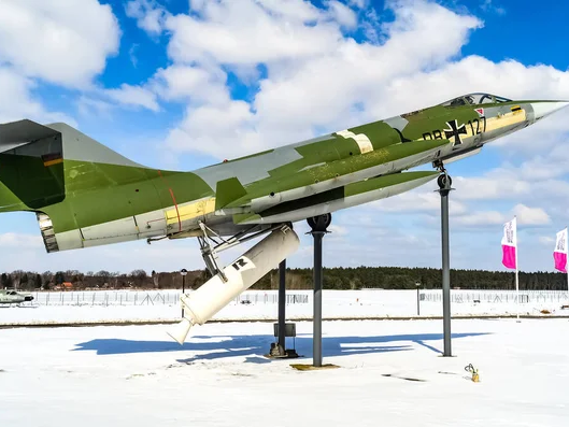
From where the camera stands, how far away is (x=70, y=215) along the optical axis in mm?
15271

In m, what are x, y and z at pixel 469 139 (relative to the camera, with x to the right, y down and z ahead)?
(6.58, -2.64, 19.56)

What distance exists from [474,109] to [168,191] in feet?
37.3

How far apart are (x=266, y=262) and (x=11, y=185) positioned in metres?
7.55

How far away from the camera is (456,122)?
63.6ft

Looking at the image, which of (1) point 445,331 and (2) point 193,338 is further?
(2) point 193,338

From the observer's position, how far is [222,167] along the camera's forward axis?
17564 mm

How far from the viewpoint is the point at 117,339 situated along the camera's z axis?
24.5 meters

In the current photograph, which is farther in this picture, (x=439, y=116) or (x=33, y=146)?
(x=439, y=116)

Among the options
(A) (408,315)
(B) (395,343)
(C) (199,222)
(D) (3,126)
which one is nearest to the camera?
(D) (3,126)

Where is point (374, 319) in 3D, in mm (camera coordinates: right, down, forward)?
(6319, 7448, 38463)

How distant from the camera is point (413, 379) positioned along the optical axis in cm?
1482

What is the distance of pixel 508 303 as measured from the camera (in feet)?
213

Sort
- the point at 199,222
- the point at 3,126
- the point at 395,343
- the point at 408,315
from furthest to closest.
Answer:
the point at 408,315
the point at 395,343
the point at 199,222
the point at 3,126

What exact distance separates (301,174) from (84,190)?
20.7 feet

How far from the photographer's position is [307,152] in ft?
58.3

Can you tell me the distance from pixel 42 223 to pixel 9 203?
99 cm

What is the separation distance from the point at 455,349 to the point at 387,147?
878 cm

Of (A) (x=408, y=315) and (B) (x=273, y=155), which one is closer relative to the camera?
(B) (x=273, y=155)

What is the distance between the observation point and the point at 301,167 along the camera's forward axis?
17.3 metres

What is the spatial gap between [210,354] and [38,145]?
943cm

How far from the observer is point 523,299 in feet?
249

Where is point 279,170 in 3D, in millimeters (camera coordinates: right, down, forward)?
(-168, -1345, 17188)
